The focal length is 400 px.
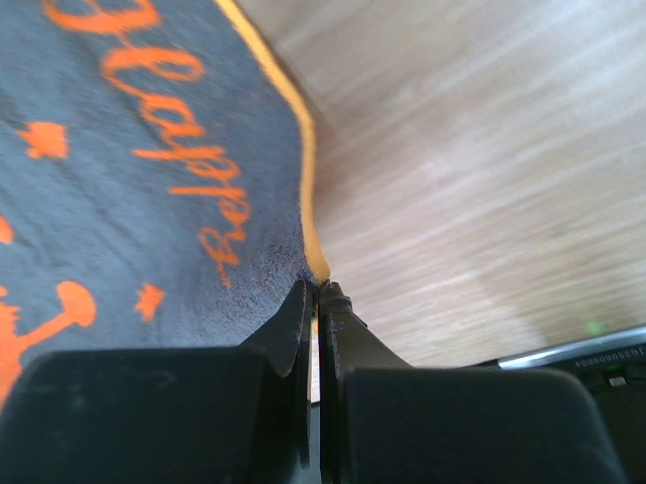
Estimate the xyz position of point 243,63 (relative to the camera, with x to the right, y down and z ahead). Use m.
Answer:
(-0.037, -0.082, 0.180)

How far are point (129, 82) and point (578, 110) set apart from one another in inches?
8.12

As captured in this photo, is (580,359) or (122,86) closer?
(122,86)

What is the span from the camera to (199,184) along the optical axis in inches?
8.82

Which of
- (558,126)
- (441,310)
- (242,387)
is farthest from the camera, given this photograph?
(441,310)

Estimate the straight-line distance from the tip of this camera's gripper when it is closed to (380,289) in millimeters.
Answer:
96

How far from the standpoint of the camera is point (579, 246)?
0.632 feet

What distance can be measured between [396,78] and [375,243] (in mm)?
87

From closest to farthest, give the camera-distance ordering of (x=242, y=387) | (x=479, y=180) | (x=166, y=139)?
(x=242, y=387), (x=479, y=180), (x=166, y=139)

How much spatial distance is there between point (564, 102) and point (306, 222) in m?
0.131

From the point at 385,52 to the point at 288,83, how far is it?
1.79 inches

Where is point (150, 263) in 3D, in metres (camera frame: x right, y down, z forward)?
(-0.119, 0.015, 0.270)

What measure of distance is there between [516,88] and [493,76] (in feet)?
0.036

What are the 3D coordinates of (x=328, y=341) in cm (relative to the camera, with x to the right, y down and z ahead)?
(0.1, 2.3, 8.9)

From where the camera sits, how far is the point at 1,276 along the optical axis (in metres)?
0.309

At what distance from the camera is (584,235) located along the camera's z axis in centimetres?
18.9

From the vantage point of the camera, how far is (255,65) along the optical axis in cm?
17.9

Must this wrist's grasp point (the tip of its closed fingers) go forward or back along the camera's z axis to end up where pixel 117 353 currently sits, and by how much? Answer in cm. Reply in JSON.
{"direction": "back", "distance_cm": 11.5}

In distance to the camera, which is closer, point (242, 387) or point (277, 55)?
point (242, 387)

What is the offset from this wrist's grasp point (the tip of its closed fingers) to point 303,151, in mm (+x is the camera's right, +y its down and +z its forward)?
(-8, -63, 49)

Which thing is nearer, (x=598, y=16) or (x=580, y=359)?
(x=598, y=16)

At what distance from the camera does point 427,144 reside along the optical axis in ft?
0.596

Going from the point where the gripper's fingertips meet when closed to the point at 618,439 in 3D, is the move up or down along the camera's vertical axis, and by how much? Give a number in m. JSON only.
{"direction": "down", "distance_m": 0.081}

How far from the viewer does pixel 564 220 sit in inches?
7.36

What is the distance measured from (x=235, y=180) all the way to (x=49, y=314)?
0.230m

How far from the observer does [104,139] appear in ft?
0.717

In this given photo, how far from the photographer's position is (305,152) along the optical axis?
198mm
